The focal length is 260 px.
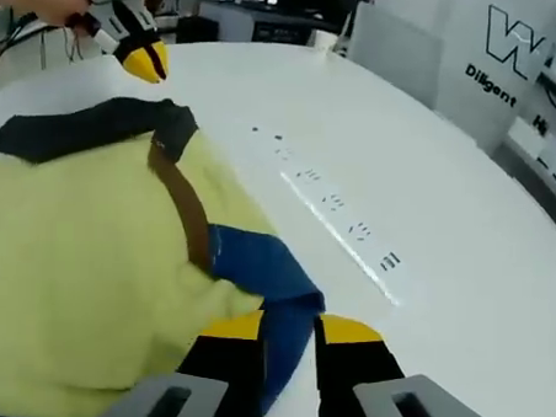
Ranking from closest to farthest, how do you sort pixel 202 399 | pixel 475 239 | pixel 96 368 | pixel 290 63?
pixel 202 399 → pixel 96 368 → pixel 475 239 → pixel 290 63

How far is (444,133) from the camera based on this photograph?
0.534 metres

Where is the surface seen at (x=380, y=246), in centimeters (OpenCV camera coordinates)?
(10.0, 3.8, 24.1)

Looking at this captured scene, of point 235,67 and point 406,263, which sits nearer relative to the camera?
point 406,263

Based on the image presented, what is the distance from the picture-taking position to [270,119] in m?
0.359

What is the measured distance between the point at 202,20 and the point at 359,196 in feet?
8.728

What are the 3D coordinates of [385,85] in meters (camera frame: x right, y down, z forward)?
(0.326, -0.371, 0.680)

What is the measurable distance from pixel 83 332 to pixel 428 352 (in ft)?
0.866

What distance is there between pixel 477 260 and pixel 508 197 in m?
0.312

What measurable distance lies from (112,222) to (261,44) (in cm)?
71.1

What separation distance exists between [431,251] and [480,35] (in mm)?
2350

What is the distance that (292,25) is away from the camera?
1.810m

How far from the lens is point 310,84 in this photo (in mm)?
506

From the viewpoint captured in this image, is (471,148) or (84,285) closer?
(84,285)

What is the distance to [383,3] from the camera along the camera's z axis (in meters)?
1.664

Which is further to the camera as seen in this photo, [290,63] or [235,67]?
[290,63]

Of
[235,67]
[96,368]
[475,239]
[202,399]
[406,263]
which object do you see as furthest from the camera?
[235,67]

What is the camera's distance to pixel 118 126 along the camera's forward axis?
0.257m

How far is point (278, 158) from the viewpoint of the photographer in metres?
0.301

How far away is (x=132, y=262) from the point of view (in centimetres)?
17.1

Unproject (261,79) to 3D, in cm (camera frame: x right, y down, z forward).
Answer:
(-3.4, -25.4, 47.0)

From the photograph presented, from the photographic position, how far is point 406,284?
0.215m

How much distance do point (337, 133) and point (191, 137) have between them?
0.713 ft
